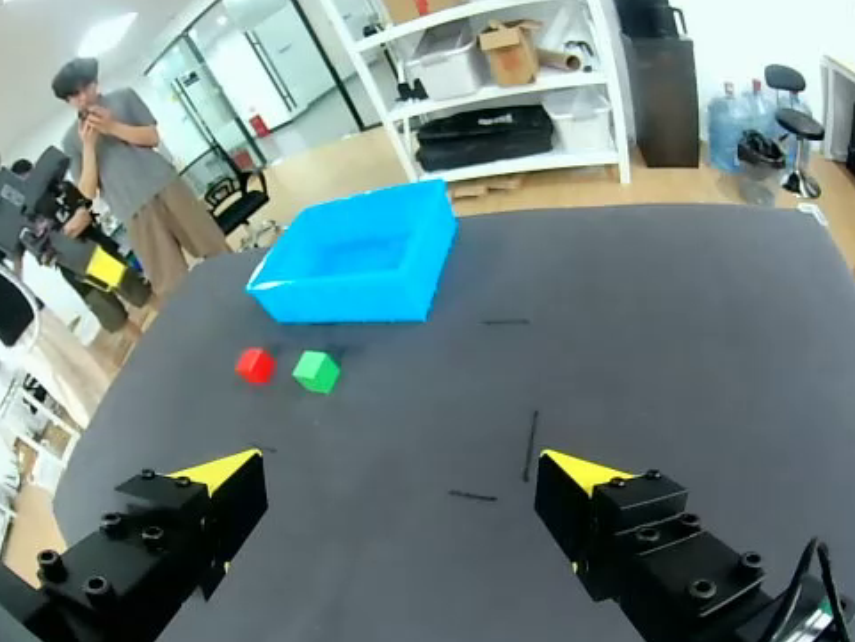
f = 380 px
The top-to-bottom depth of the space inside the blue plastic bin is 0.070 metres.
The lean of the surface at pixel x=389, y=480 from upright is 90°.
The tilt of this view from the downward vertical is 46°.
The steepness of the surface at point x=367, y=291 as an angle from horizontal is 87°.
